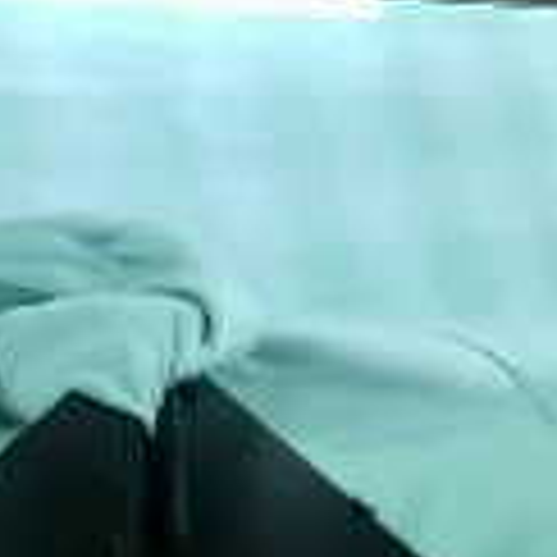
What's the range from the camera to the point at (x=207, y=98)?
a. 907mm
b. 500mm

b.

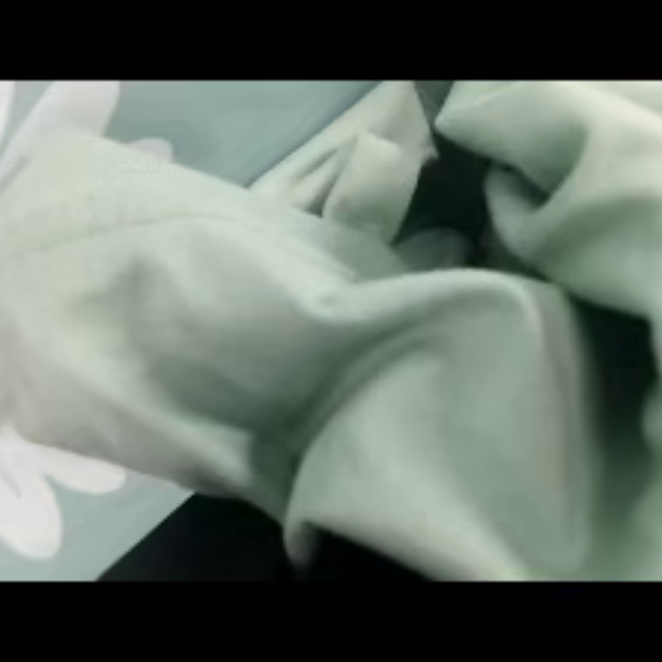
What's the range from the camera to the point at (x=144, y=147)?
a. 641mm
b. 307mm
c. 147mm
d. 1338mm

c.

